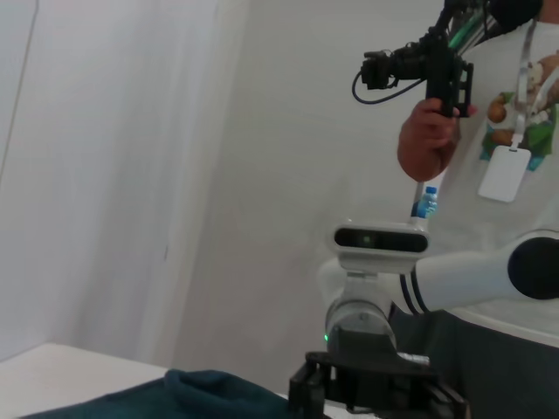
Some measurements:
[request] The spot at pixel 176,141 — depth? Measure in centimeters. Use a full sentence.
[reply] Relative to the camera, the spot at pixel 176,141 sits at a depth of 126.1 cm.
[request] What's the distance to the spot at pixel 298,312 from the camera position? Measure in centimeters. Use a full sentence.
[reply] The spot at pixel 298,312 is at a depth of 173.8 cm.
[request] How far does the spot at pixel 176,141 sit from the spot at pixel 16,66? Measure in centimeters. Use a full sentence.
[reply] The Euclidean distance from the spot at pixel 16,66 to the spot at pixel 176,141 measures 63.9 cm.
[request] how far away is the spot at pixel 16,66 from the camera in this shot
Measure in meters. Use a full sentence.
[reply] The spot at pixel 16,66 lies at roughly 0.626 m from the camera.
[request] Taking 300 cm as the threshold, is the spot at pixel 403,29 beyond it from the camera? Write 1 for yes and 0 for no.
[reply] 0
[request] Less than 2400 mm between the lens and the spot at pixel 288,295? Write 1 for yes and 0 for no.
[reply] 1
